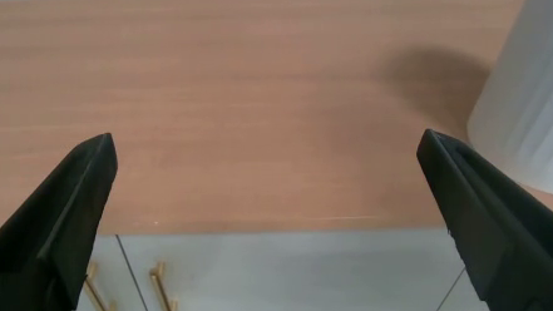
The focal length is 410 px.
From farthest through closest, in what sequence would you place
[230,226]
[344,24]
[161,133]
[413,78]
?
[344,24] → [413,78] → [161,133] → [230,226]

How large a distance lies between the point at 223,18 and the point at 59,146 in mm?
407

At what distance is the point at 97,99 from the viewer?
541 mm

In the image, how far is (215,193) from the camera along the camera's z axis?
1.387 ft

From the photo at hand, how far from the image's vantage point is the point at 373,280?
525 mm

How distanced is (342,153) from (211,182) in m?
0.16

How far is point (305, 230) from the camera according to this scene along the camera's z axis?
0.40 m

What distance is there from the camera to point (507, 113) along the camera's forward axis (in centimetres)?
43.2

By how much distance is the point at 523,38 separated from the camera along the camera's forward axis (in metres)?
0.40

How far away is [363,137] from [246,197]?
0.564 ft

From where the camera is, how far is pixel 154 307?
533 millimetres

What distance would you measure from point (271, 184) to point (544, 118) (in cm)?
26.8

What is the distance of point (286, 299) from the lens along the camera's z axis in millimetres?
545

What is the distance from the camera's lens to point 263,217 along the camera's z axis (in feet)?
1.32

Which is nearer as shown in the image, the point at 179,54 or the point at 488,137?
the point at 488,137

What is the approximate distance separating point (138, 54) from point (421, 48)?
459 mm

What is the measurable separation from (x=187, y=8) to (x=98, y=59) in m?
0.23

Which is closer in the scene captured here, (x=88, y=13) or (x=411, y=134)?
(x=411, y=134)

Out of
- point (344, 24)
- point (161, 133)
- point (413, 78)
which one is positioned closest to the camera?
point (161, 133)

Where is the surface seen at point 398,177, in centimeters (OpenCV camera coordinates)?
(13.1, 2.4, 45.4)

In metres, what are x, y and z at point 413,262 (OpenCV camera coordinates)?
(0.163, 0.129, 0.500)

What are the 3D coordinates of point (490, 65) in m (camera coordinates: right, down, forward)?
(0.323, -0.135, 0.644)

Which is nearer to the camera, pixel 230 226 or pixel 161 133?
pixel 230 226
